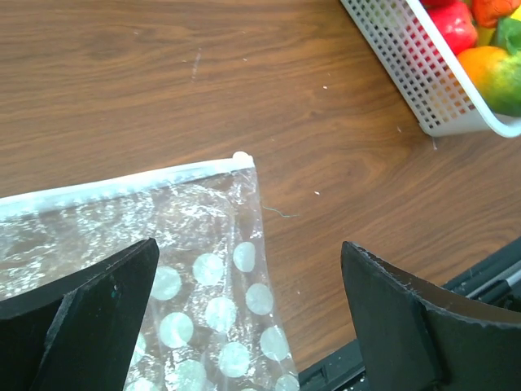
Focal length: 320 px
Operator: How much more forward travel do the fingers need to be level with the red bell pepper seen at (x=453, y=18) (inches)?
Robot: 11.8 in
Operator: Is the red bell pepper seen at (x=453, y=18) on the gripper's right or left side?
Robot: Right
